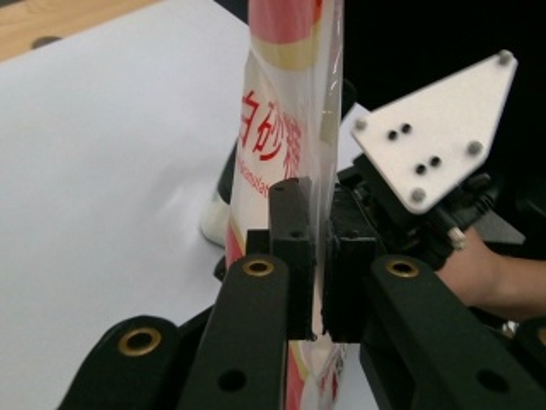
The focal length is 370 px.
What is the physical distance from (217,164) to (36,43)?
262 millimetres

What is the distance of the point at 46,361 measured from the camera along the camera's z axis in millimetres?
247

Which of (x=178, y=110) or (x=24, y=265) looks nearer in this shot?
(x=24, y=265)

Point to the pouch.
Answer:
(284, 128)

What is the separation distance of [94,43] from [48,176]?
199mm

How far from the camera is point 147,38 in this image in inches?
18.36

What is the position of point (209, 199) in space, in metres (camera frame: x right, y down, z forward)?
(-0.064, -0.006, 0.369)

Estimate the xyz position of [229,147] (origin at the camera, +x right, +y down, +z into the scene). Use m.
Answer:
(-0.050, -0.065, 0.420)

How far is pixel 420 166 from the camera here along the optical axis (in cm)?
15.8

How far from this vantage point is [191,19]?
523mm

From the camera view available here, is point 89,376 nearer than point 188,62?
Yes

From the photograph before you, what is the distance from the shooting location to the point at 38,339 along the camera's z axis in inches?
9.92

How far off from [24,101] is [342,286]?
0.389 metres

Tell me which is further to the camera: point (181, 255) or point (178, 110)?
point (178, 110)

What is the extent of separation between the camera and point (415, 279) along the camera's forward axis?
0.072 metres

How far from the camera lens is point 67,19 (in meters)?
0.467

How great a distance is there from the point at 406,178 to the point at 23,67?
40.2cm

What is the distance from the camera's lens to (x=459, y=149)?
0.521 feet
